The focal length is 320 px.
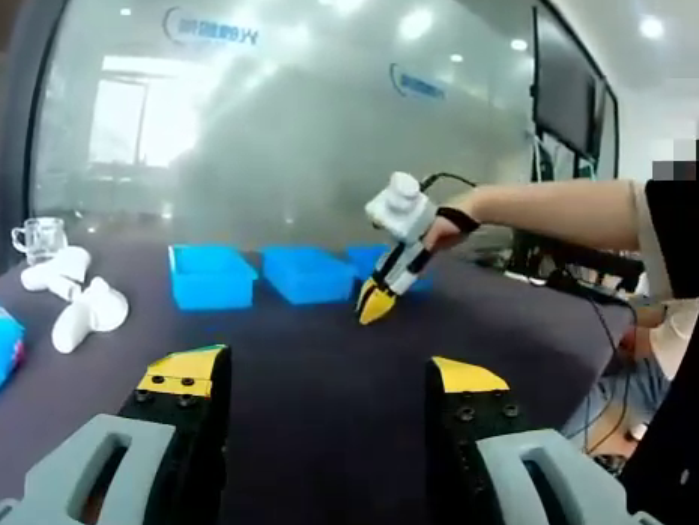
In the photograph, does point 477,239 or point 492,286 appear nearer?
point 492,286

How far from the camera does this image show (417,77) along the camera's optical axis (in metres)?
0.87

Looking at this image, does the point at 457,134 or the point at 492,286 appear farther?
the point at 457,134

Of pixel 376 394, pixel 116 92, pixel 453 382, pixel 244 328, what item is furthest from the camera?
pixel 116 92

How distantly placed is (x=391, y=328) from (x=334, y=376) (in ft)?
0.48

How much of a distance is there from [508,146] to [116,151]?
142.2cm

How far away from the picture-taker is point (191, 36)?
0.52m

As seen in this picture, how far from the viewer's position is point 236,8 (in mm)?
543

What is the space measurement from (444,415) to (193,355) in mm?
83

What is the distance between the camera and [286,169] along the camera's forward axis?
0.75 meters

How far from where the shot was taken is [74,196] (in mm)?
495

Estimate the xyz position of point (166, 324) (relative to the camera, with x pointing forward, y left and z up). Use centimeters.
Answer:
(34.0, 22.2, -8.2)

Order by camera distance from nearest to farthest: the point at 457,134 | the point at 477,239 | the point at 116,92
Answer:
the point at 116,92 → the point at 457,134 → the point at 477,239

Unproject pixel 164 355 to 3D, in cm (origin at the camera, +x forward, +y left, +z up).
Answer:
(28.0, 18.7, -10.3)

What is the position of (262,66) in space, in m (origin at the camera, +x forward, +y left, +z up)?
(0.630, 0.205, 0.458)

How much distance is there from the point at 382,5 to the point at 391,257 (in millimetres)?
816

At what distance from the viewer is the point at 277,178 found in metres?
0.74

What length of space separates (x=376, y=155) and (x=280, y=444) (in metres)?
0.81

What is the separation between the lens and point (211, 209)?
2.229 ft

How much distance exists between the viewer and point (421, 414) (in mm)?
261

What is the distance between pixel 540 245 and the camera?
806 mm

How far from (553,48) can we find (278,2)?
0.80 m

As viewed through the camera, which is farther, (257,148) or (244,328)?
(257,148)
